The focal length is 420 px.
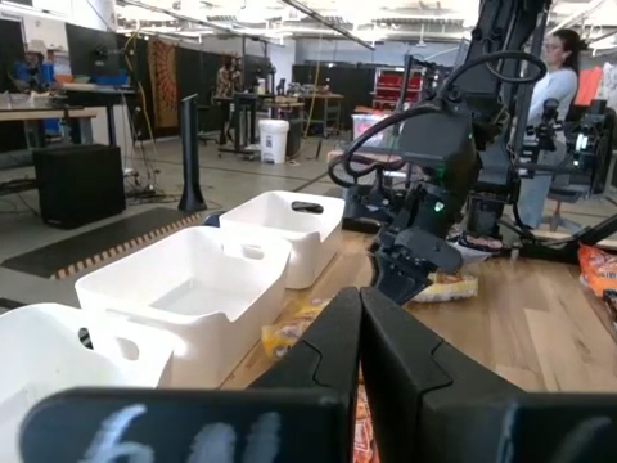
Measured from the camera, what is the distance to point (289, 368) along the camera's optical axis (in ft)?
0.21

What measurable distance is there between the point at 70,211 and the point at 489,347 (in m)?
3.40

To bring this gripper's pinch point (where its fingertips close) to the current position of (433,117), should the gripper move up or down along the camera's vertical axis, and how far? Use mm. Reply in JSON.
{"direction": "up", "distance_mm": 118}

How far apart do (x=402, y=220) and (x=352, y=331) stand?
0.34 m

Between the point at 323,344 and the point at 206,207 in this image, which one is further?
the point at 206,207

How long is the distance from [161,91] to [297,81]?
1674 millimetres

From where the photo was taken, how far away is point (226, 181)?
14.822 feet

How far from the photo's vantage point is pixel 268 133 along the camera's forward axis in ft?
17.92

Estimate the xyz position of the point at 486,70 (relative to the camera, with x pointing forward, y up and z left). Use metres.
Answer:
(0.429, 0.169, -0.187)

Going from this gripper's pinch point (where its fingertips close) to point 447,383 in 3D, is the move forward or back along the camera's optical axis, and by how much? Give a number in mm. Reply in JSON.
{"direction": "back", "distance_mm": 50}

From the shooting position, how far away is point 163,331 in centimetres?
32.7

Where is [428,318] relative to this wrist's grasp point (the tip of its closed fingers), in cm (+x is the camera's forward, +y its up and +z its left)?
(38.0, -8.3, -12.9)

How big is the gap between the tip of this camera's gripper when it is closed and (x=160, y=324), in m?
0.26

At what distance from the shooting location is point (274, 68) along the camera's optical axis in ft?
17.74

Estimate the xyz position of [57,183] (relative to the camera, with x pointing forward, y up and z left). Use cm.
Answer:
(313.9, 35.6, 185.3)

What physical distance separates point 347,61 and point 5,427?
5.45m

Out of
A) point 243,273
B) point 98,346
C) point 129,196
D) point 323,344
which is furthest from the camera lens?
point 129,196

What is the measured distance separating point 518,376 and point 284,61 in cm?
555.4

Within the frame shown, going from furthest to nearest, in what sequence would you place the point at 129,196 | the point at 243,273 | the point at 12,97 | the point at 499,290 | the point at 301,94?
the point at 301,94, the point at 129,196, the point at 12,97, the point at 499,290, the point at 243,273

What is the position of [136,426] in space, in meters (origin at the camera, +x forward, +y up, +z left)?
(0.036, -0.017, 0.014)

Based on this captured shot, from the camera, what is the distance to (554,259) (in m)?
0.68

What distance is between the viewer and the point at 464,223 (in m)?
0.74

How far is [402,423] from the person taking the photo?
0.223 ft

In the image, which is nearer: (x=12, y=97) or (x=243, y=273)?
(x=243, y=273)

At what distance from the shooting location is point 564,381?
38.3cm

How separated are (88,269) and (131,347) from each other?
259.9 cm
